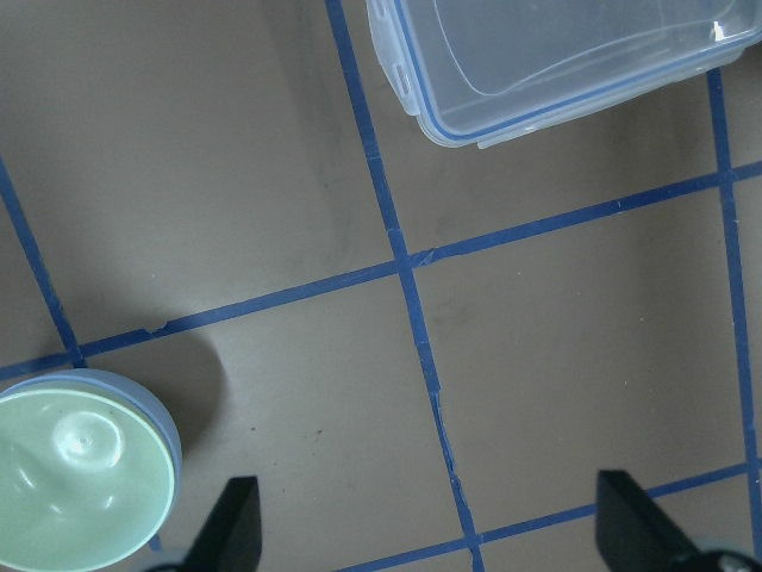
gripper lateral delta to the green bowl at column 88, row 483 = left 23.1 centimeters
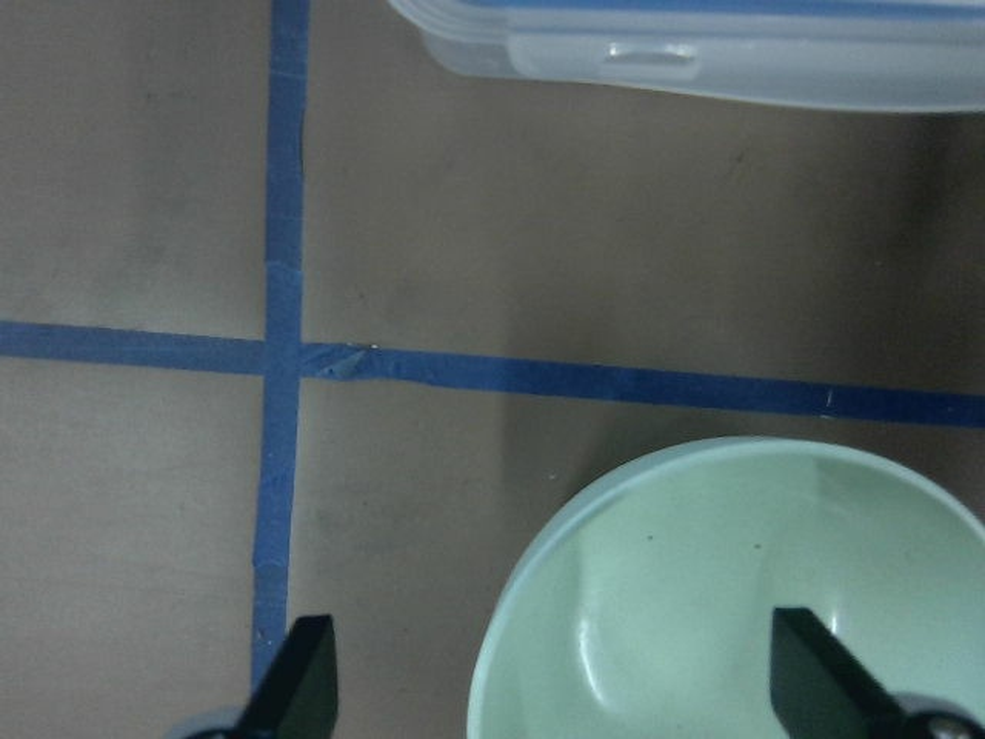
gripper lateral delta to the pale green bowl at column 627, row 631 = right 2.8 centimeters
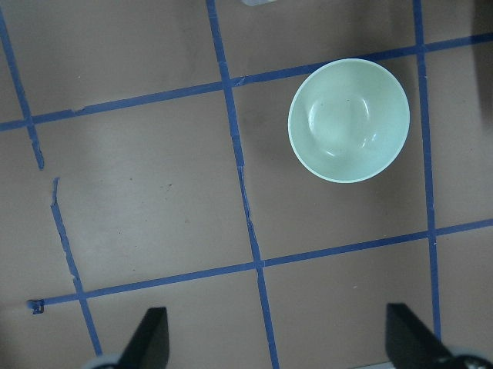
gripper lateral delta to the pale green bowl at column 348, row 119 = right 11.2 centimeters
